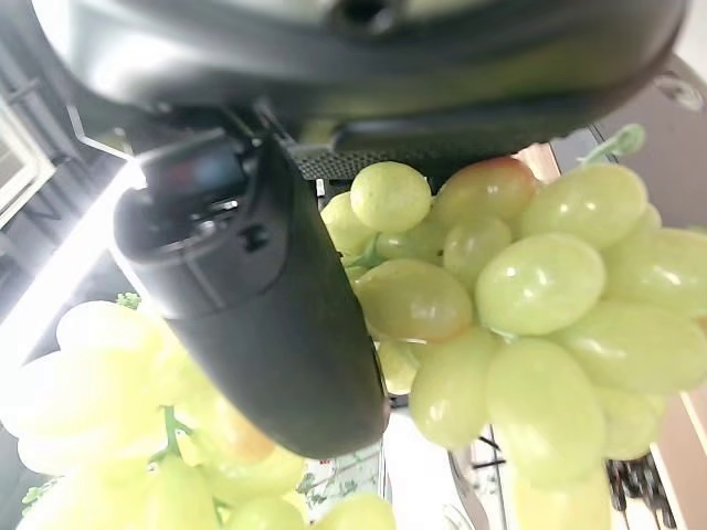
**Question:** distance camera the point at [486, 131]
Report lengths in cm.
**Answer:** 6.2

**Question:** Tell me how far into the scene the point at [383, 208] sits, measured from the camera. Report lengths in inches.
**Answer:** 3.6

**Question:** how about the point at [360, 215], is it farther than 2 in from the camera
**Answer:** yep

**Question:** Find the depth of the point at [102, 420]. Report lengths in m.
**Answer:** 0.083

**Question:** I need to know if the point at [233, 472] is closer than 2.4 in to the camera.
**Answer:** nope

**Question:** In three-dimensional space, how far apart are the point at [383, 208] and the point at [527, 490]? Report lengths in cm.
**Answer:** 7.5

